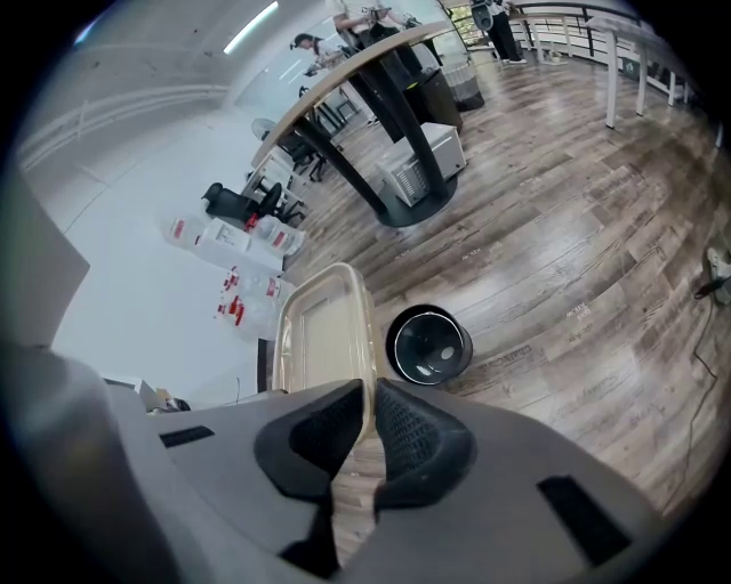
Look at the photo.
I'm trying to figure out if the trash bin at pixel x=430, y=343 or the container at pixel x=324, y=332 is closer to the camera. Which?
the container

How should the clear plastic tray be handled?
Grip its thin edge gently so the plastic doesn't crack or bend.

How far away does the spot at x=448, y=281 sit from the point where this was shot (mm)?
731mm

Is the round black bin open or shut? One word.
Open

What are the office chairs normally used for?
Sitting at a desk

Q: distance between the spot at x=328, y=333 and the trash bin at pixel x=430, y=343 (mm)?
584mm

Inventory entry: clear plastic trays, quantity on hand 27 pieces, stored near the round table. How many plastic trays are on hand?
27 pieces

